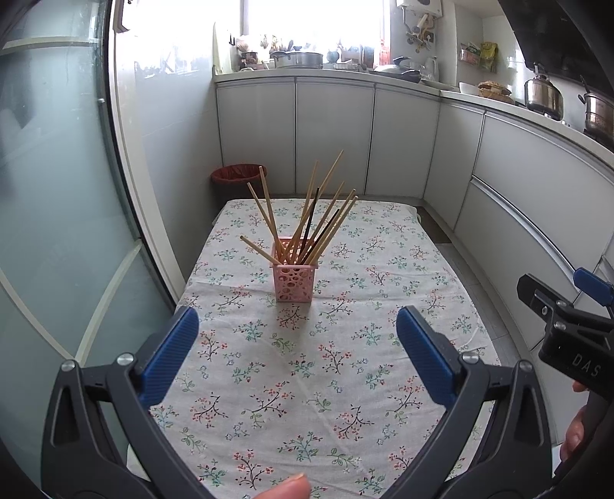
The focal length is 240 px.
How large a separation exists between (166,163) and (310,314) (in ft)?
1.980

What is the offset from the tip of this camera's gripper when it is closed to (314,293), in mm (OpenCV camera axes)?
(34, 65, 319)

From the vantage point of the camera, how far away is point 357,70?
1189 millimetres

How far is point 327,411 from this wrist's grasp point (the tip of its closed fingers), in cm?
24.2

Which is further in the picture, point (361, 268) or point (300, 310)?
point (361, 268)

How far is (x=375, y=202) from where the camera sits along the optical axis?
74.3cm

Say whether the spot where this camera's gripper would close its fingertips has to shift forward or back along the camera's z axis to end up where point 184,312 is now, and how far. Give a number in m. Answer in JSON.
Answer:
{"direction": "back", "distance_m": 0.034}

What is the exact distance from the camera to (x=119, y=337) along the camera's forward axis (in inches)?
11.02

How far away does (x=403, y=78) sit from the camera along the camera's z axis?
37.07 inches

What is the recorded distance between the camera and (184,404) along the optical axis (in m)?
0.254

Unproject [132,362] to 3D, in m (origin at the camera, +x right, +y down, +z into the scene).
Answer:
(-0.058, 0.043, 0.060)

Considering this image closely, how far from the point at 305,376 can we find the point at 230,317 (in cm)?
17.1

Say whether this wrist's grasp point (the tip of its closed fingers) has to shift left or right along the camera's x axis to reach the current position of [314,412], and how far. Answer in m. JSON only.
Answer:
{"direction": "right", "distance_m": 0.024}

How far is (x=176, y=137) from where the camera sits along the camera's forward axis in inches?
26.05

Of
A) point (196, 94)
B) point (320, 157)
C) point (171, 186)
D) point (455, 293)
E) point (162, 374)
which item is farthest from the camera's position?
point (320, 157)

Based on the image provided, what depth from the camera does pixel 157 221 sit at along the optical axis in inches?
16.28

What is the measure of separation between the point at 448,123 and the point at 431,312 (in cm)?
108.0

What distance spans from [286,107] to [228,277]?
0.920 metres

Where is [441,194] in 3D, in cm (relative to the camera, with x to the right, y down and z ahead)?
(80.2, -26.5, 111.1)

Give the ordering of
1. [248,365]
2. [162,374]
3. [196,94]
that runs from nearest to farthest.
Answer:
[162,374]
[248,365]
[196,94]

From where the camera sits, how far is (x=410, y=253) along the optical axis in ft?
1.766

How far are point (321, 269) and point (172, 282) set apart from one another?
0.332 metres

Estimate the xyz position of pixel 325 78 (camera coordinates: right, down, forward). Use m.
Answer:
(0.138, -0.787, 0.932)

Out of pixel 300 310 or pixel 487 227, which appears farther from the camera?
pixel 487 227

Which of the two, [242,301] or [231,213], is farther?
[231,213]

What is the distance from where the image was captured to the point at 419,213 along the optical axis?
1331 millimetres

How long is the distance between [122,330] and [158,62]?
0.700 m
